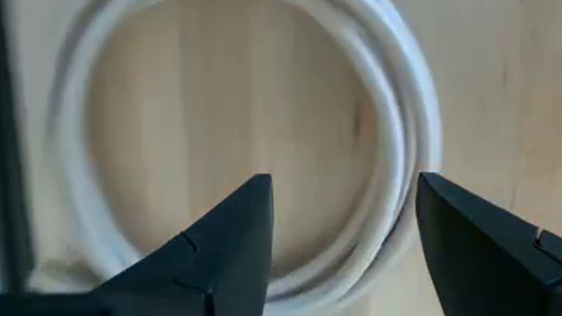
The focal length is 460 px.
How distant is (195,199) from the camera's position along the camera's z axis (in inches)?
7.12

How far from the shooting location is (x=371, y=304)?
181 millimetres

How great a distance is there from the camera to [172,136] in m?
0.175

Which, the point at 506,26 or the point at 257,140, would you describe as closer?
the point at 506,26

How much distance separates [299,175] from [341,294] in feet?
0.153

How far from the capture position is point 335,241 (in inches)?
6.69

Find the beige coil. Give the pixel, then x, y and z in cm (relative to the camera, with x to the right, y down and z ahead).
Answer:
(244, 110), at (-1.3, -1.7, 16.6)

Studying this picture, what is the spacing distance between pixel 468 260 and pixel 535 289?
21 mm

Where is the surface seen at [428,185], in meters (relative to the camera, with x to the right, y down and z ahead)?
(0.035, 0.006, 0.106)

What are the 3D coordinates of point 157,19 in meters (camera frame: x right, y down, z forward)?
(-0.044, -0.050, 0.164)

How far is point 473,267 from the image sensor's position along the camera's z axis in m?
0.083

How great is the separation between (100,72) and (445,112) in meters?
0.127

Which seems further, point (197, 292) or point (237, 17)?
point (237, 17)

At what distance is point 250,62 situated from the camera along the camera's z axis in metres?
0.161

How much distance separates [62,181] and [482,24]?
0.551ft

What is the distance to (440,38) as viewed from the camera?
0.465ft

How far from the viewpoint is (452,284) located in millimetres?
94

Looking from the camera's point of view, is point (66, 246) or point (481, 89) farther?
point (66, 246)
